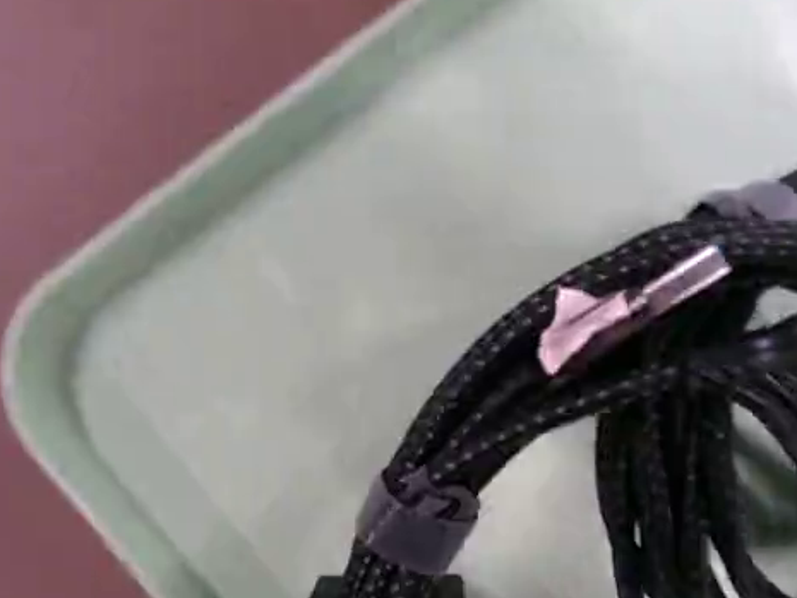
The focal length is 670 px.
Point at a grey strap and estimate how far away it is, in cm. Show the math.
Location: (417, 530)
Edge pixels: (368, 498), (463, 540)
Apparent size = √((463 - 368)² + (540 - 498)²) = 104 px
Actual size ≈ 2.0 cm
Depth = focal length · actual size / apparent size = 670 · 2.0 / 104 = 12.9 cm
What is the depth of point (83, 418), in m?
0.20
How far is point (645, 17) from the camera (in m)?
0.18
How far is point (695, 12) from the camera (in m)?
0.18
